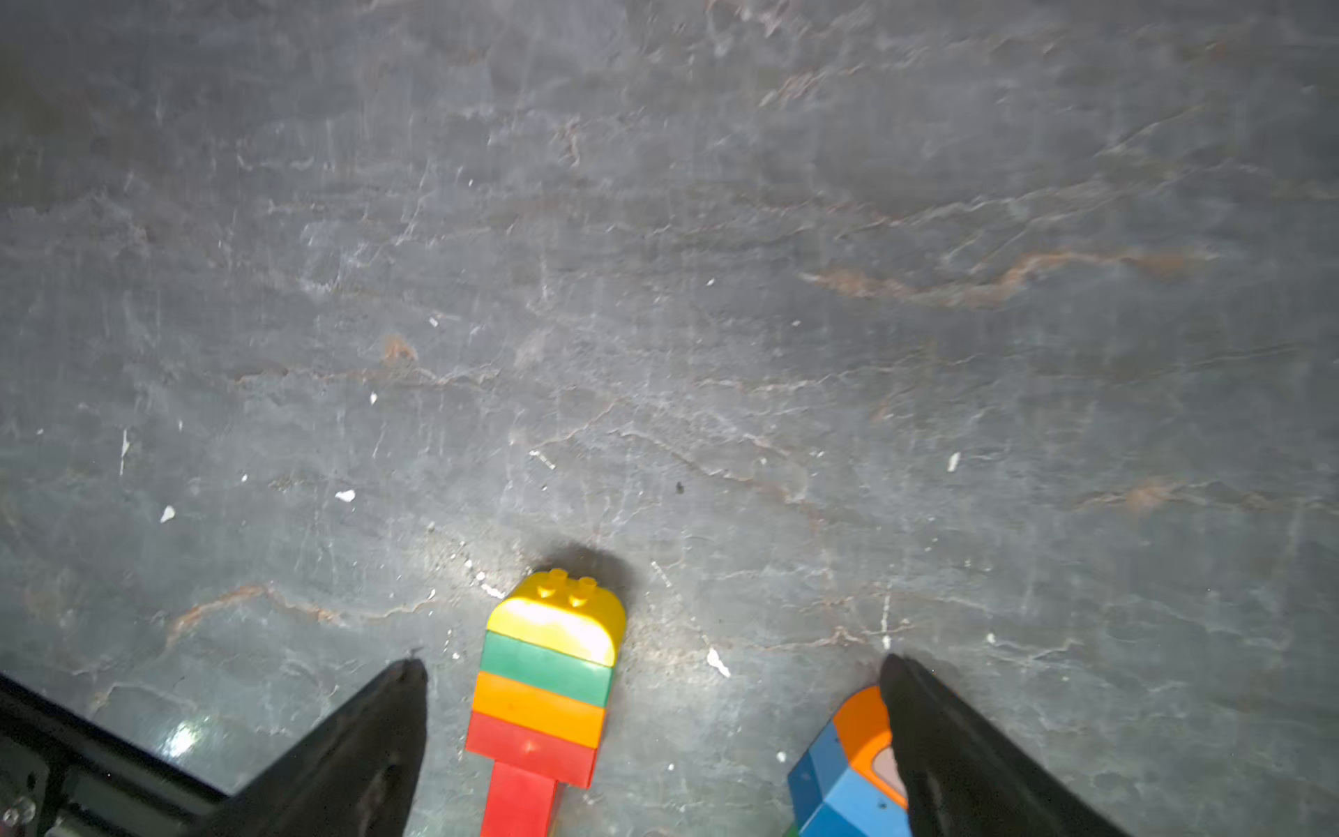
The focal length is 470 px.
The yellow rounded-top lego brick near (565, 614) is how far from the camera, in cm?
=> 22.0 cm.
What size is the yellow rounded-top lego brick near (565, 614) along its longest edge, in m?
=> 0.058 m.
